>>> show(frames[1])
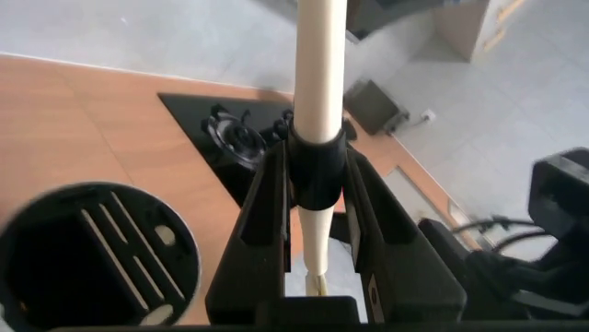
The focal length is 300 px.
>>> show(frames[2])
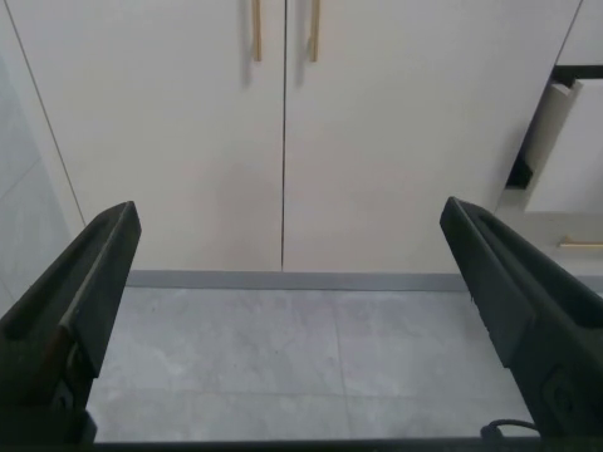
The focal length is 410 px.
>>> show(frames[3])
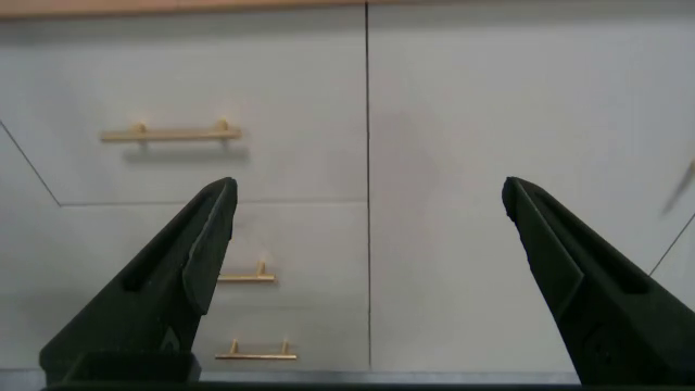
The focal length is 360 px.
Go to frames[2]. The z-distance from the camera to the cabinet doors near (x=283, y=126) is seventy centimetres.
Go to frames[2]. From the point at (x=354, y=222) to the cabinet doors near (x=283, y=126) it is twenty-six centimetres.
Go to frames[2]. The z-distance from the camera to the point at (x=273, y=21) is fifty-nine centimetres.
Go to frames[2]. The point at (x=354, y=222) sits eighty-four centimetres from the camera.
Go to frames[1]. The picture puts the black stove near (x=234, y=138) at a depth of eighty centimetres.
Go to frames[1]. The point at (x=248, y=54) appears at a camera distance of one hundred one centimetres.
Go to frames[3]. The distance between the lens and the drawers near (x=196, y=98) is thirty-six centimetres.
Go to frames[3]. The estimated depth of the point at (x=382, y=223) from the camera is forty-seven centimetres.
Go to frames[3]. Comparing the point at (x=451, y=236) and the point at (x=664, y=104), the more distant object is the point at (x=451, y=236).
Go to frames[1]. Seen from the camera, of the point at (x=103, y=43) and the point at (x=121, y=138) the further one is the point at (x=103, y=43).
